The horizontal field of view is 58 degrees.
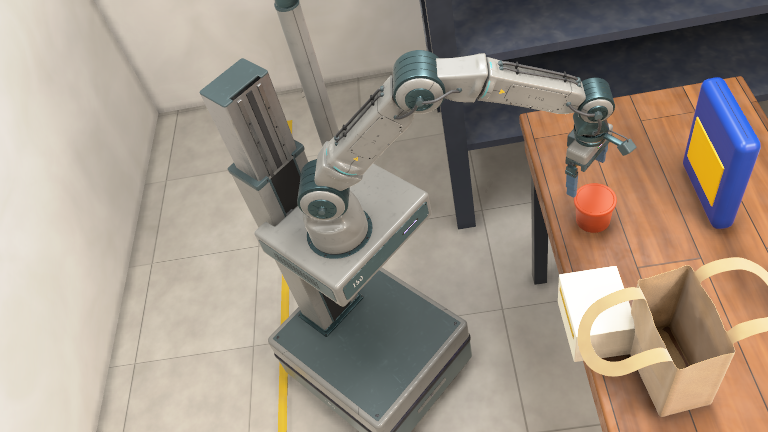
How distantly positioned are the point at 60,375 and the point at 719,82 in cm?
208.1

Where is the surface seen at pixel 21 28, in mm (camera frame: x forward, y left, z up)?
(2355, 1223, 633)

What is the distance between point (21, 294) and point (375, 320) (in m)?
1.083

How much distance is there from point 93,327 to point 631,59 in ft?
7.010

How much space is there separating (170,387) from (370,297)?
817 millimetres

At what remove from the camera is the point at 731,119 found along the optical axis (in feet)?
4.660

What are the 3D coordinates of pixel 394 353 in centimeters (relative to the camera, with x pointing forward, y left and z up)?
(212.5, -3.2, -41.9)

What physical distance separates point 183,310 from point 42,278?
1.844ft

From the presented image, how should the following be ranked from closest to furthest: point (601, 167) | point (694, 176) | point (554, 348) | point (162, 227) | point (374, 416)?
point (694, 176)
point (601, 167)
point (374, 416)
point (554, 348)
point (162, 227)

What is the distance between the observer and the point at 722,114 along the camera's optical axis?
1439mm

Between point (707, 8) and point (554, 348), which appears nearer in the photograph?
point (707, 8)

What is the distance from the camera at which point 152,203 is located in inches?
120.14

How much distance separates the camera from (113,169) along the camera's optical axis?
9.374ft

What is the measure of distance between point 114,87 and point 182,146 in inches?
16.03

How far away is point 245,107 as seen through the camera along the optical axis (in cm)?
152.0

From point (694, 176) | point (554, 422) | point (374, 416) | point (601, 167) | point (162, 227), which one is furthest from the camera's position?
point (162, 227)

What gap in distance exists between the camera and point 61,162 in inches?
97.23

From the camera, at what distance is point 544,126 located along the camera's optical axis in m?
1.877

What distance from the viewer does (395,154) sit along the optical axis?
298.7 centimetres

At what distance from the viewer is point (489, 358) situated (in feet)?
7.659

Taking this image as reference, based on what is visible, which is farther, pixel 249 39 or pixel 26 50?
pixel 249 39

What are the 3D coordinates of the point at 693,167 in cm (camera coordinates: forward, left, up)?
(162.6, -72.1, 11.3)

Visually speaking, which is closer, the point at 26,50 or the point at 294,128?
the point at 26,50
